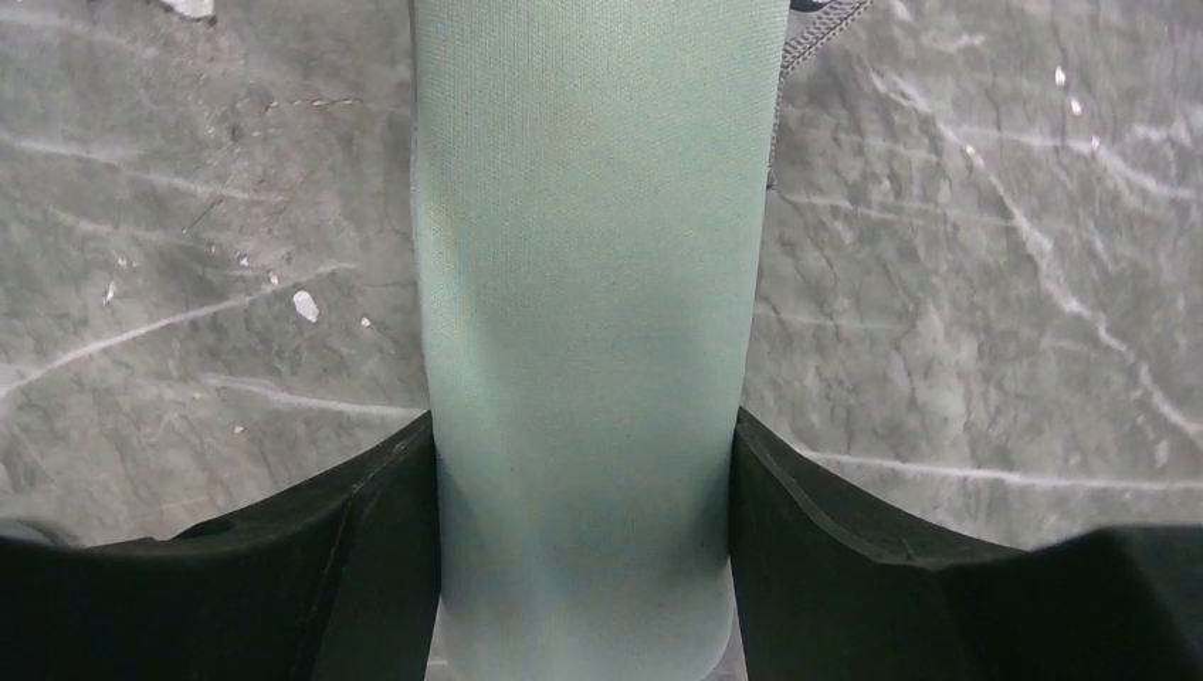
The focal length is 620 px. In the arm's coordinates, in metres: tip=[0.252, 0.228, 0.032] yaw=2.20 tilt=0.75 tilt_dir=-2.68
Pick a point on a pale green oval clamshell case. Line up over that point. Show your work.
Pale green oval clamshell case: at (589, 284)
Going straight down, the gripper lands at: (588, 414)
Offset right in the picture: about -0.004 m
Offset up in the picture: about 0.033 m
Picture right, in the arm's axes = (cos(yaw), sin(yaw)) = (cos(2.20), sin(2.20)) = (-0.589, 0.808)
Picture up, in the arm's axes = (-sin(yaw), cos(yaw)) = (-0.808, -0.589)
Move = offset right * picture right + offset up * picture up = -0.004 * (-0.589, 0.808) + 0.033 * (-0.808, -0.589) = (-0.024, -0.023) m
New position = tip + move = (0.252, 0.228) + (-0.024, -0.023) = (0.228, 0.205) m
Length of the move = sqrt((-0.024)^2 + (-0.023)^2) = 0.033 m
Already lined up (within 0.02 m)? 0.033 >= 0.02, so no
